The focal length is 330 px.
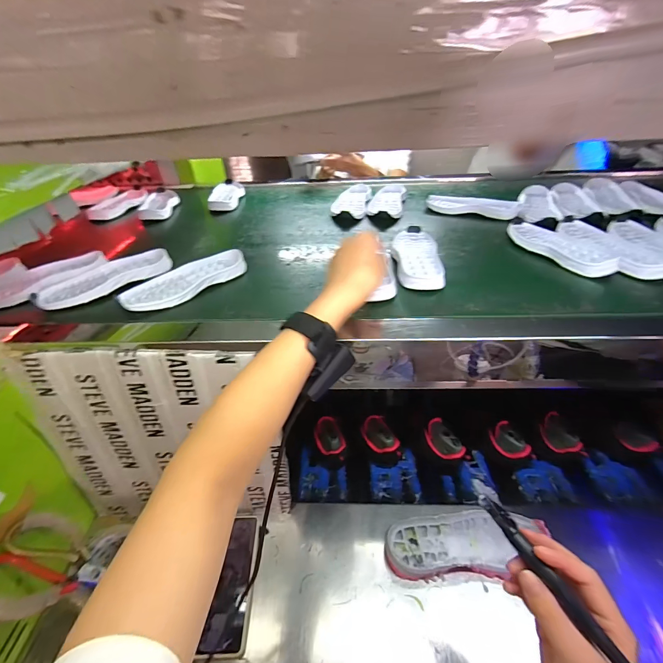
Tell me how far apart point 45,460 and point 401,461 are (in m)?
0.598

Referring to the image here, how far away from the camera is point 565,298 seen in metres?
0.456

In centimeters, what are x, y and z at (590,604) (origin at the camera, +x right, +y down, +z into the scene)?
(20.6, 21.7, 26.2)

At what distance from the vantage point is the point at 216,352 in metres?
0.408

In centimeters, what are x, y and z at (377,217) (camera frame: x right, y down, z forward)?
(9.9, -24.6, 71.1)

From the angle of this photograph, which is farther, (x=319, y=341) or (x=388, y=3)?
(x=319, y=341)

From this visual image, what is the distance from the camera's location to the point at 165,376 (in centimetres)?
42.0

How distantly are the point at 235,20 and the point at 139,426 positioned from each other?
1.633 feet

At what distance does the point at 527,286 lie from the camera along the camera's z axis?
1.586ft

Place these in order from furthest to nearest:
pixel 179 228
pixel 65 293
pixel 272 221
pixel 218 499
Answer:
pixel 179 228, pixel 272 221, pixel 65 293, pixel 218 499

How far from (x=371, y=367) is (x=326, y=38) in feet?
2.528

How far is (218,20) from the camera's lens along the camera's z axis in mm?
91

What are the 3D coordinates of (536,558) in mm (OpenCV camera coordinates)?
(175, 193, 281)

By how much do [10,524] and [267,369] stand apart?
0.449 m

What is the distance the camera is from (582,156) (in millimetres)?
1136

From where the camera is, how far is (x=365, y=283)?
1.212ft

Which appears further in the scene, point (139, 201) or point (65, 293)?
point (139, 201)

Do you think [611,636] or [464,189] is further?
[464,189]

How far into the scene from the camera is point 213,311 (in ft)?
1.515

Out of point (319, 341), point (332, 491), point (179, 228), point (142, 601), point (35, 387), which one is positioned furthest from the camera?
point (179, 228)

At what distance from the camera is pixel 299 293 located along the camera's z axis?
50.6 centimetres

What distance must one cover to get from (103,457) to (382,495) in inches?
18.87

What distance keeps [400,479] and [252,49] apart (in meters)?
0.685
